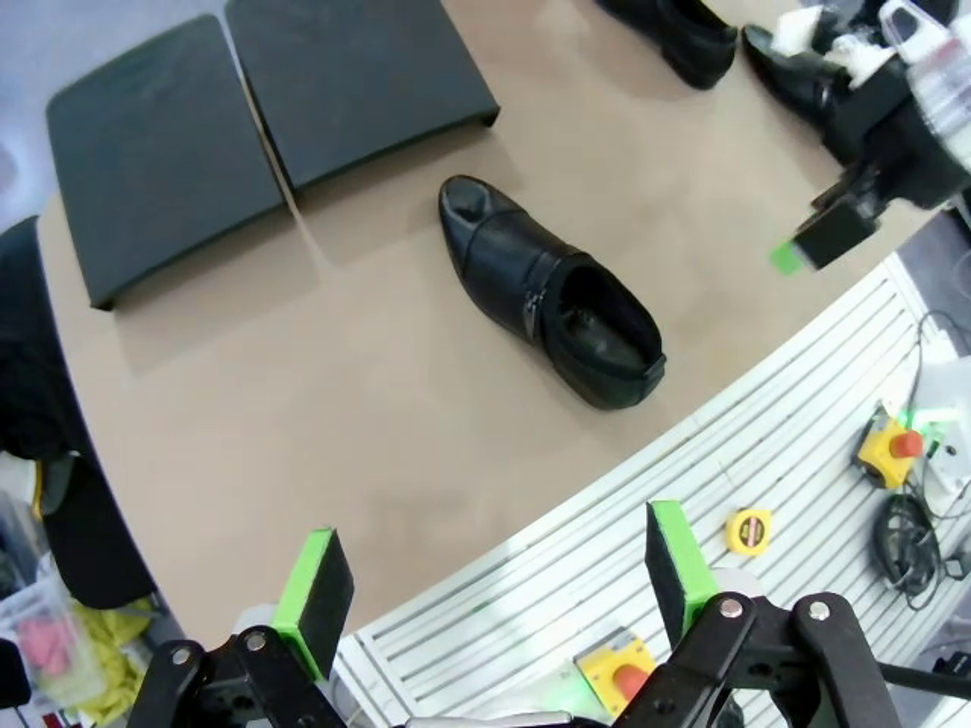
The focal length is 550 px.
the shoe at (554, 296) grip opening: 9.6 centimetres.
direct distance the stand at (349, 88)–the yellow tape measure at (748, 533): 68.0 centimetres.
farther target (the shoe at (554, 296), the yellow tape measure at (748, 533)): The yellow tape measure.
